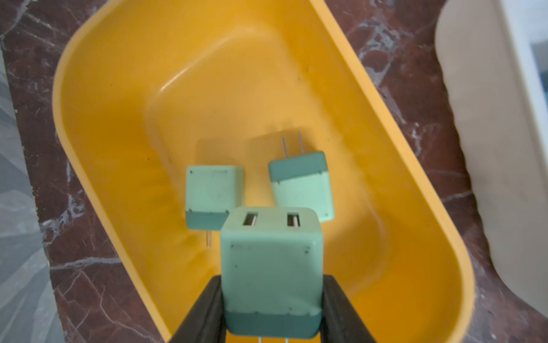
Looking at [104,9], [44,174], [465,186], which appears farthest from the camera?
[44,174]

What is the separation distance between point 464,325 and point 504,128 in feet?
0.32

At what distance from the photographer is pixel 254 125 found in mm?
170

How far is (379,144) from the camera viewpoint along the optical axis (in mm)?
112

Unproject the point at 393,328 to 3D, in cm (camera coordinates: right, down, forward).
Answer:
(7.1, 8.8, 12.3)

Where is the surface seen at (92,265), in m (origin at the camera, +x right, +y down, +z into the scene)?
(-0.176, 0.085, 0.198)

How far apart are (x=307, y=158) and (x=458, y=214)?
12.7 cm

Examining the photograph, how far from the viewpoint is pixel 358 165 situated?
155mm

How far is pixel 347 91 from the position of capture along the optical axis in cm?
11.6

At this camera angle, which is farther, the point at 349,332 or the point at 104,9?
the point at 104,9

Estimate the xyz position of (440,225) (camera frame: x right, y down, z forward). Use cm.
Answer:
(8.0, 2.4, 9.8)

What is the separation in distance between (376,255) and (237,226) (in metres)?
0.13

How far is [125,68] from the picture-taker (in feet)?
0.47

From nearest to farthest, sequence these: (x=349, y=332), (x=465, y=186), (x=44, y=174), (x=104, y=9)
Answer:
(x=349, y=332), (x=104, y=9), (x=465, y=186), (x=44, y=174)

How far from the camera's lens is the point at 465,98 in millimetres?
133

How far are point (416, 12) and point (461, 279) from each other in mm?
173

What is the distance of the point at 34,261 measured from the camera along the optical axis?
24.6 centimetres

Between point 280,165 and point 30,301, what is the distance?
1.096 feet

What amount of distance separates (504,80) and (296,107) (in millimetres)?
116

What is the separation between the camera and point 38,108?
0.652 ft

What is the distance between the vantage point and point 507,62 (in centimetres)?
9.9

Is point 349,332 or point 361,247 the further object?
point 361,247

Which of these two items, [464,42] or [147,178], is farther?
[147,178]
